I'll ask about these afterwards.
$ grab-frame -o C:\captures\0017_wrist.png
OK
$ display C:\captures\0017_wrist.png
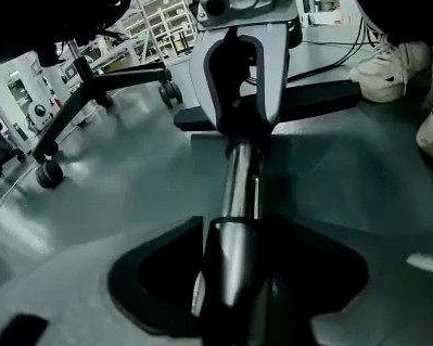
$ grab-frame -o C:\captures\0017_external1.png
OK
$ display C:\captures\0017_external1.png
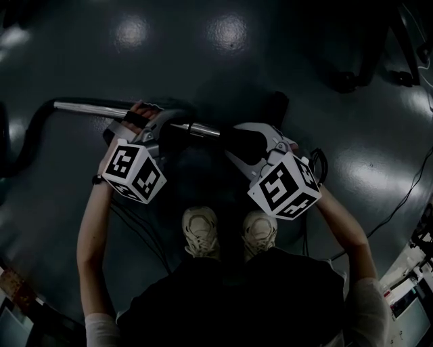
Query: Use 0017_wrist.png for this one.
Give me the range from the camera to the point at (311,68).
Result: 14.4 inches
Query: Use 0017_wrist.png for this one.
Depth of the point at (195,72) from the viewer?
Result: 6.5 inches
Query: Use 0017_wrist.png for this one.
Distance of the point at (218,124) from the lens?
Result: 6.5 inches
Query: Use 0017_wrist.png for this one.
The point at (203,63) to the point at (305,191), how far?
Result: 7.2 inches
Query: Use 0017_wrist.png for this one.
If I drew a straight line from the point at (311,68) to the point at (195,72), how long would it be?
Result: 16.1 inches
